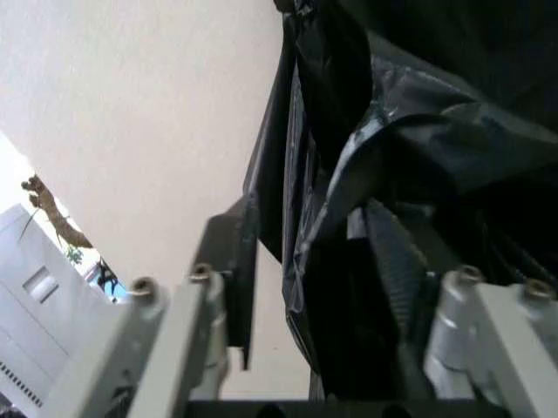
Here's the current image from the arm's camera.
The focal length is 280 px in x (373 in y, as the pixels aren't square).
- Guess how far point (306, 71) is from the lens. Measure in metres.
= 0.190
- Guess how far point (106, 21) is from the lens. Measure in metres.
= 0.305
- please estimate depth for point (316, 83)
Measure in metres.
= 0.190
